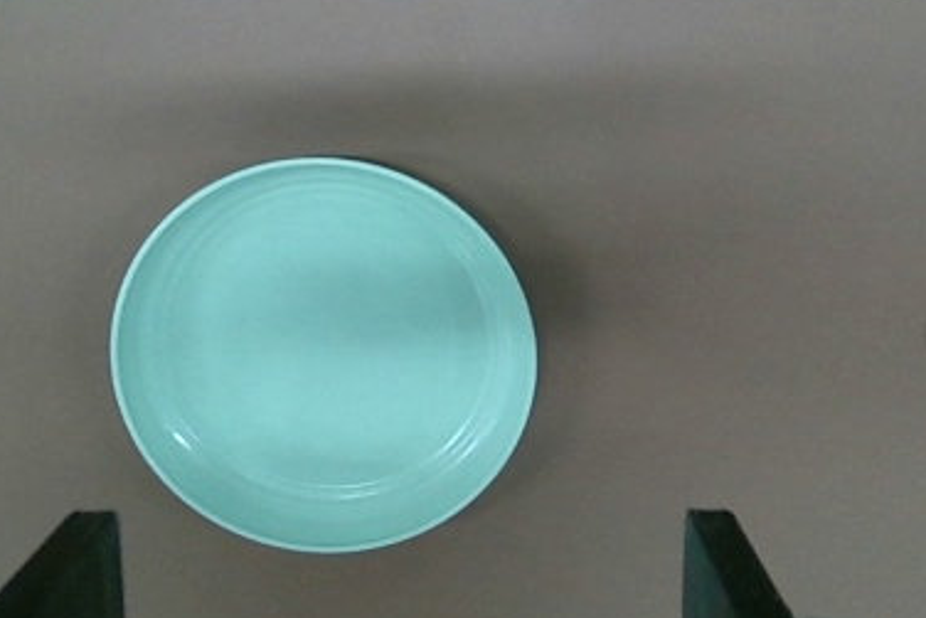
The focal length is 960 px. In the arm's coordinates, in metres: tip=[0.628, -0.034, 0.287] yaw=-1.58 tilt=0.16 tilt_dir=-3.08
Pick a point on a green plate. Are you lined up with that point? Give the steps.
Green plate: at (323, 333)
Going straight down, the gripper lands at: (436, 152)
Offset right in the image: about -0.056 m
Offset up in the image: about -0.087 m
Image right, in the arm's axes = (cos(yaw), sin(yaw)) = (cos(-1.58), sin(-1.58)) = (-0.009, -1.000)
Image up, in the arm's axes = (-sin(yaw), cos(yaw)) = (1.000, -0.009)
Move = offset right * image right + offset up * image up = -0.056 * (-0.009, -1.000) + (-0.087) * (1.000, -0.009) = (-0.086, 0.057) m
Goal = tip + move = (0.628, -0.034) + (-0.086, 0.057) = (0.542, 0.023) m
Distance to move = sqrt((-0.086)^2 + 0.057^2) = 0.103 m
Lined up (within 0.02 m)? 0.103 >= 0.02, so no
